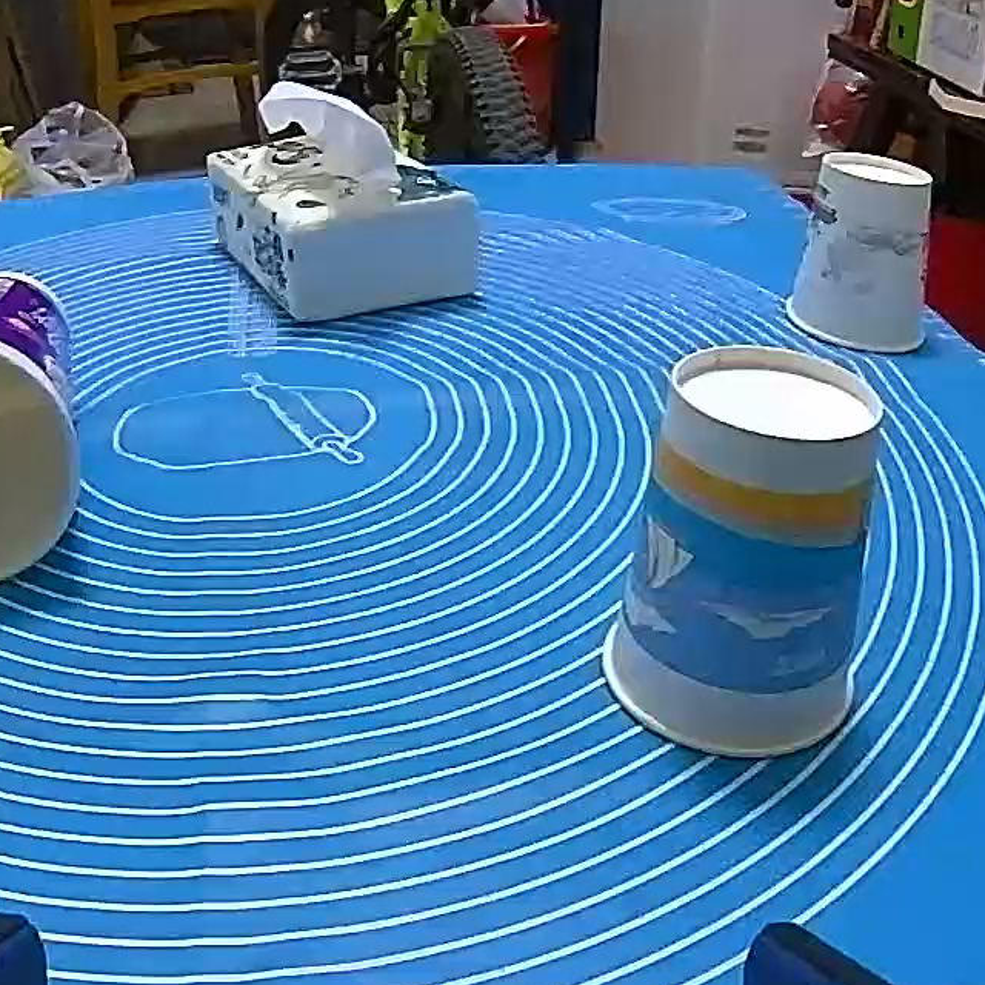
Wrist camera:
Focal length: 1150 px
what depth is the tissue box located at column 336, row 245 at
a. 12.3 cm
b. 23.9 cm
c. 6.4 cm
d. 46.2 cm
d
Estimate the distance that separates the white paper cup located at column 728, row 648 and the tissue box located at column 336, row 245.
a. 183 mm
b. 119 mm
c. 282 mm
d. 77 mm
c
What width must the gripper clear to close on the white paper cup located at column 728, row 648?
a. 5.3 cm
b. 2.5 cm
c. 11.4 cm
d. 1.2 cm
a
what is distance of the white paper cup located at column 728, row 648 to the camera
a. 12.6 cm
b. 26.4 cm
b
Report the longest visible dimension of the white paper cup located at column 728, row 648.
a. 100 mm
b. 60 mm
a
